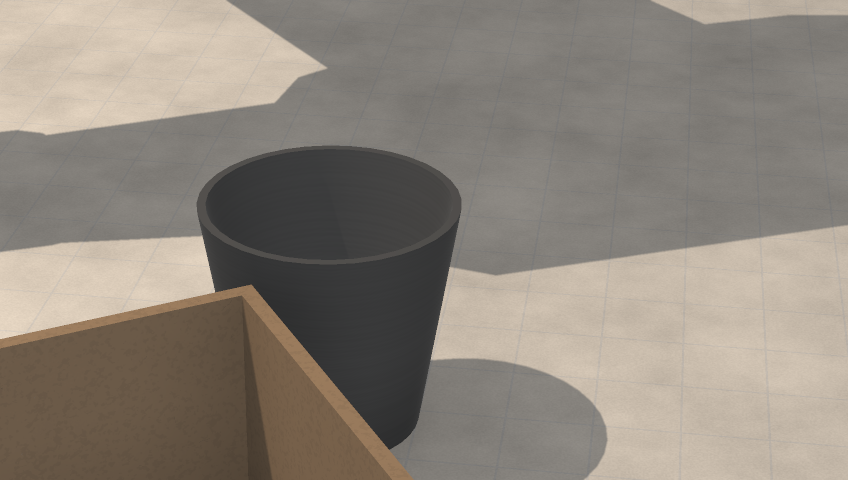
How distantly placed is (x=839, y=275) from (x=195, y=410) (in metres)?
0.293

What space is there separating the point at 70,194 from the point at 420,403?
9.23 inches

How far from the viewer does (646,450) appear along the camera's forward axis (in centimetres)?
65.8

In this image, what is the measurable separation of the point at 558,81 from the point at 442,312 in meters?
0.238

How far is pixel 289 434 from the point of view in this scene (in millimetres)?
582

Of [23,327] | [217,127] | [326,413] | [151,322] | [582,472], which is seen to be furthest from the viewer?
[217,127]

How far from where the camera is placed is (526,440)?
662 mm

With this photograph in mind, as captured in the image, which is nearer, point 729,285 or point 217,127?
point 729,285

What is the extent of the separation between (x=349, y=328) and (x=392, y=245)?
7.0 cm

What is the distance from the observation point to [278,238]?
0.678 meters

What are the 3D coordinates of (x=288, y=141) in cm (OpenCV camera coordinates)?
(-6.2, -4.5, 87.7)

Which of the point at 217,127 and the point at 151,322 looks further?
the point at 217,127

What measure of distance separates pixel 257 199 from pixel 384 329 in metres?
0.079

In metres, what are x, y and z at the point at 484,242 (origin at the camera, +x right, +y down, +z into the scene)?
(0.025, 0.001, 0.792)

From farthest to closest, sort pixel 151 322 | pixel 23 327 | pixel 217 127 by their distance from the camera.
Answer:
pixel 217 127, pixel 23 327, pixel 151 322

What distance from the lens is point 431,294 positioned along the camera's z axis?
629 millimetres

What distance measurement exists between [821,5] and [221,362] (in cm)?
54.7

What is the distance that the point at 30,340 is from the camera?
57.1 cm

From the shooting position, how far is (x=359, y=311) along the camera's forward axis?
611 mm

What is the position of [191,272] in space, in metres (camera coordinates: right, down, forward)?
(-0.093, 0.013, 0.765)

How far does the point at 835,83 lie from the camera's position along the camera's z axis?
94.7cm

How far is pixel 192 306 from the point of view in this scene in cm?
59.1

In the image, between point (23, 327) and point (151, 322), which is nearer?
point (151, 322)
